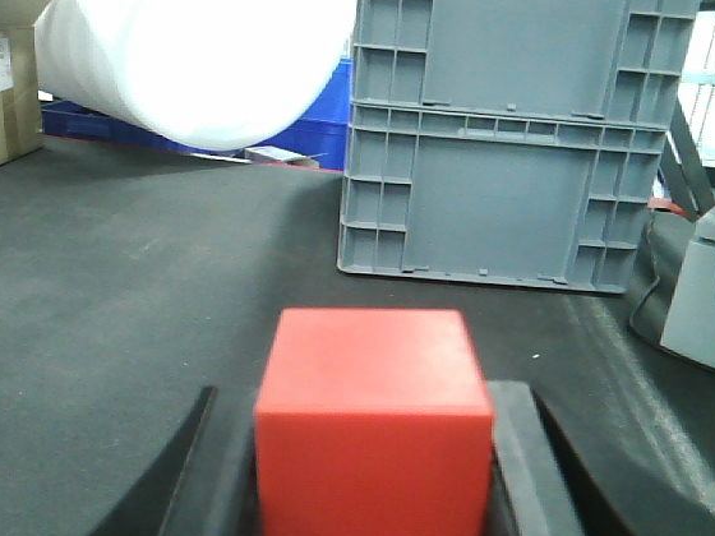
> Kindly provide the distance between the large white roll at [199, 52] and the magnetic block at [370, 405]. (Unit: centimeters) No need to be exact.
121 cm
> Tell me the distance from the viewpoint to the spot at pixel [54, 92]. (Unit: centimeters) No need to be exact.
137 cm
> Say the depth of the large white roll at [199, 52]. (Unit: centimeters) No need to be exact.
118 cm
> Camera distance of the magnetic block at [370, 405], in centimeters? No need to be exact.
9 cm
> Work out whether the grey plastic crate at [517, 123] or the spot at pixel [316, 516] is the more distant one.
The grey plastic crate at [517, 123]
> Of the two, the spot at pixel [489, 299] and the spot at pixel [653, 259], which one is farther back?
The spot at pixel [653, 259]
> Which is the closer of the two, the spot at pixel [245, 75] or the spot at pixel [642, 27]?
The spot at pixel [642, 27]
